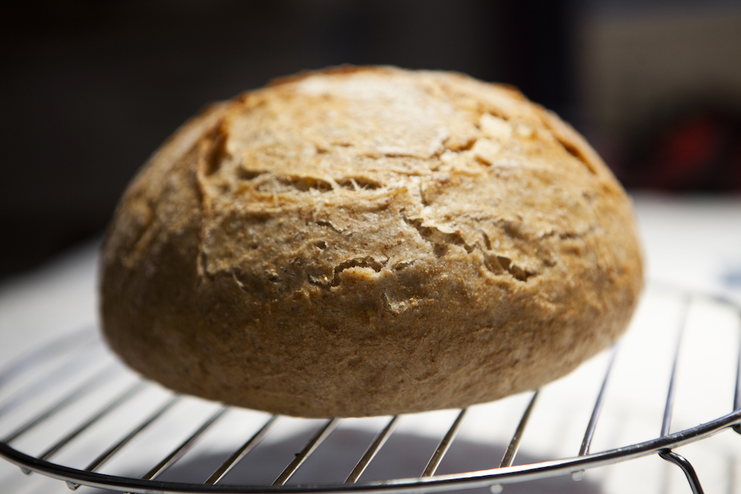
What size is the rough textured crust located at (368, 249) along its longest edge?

It's about 21.0cm long.

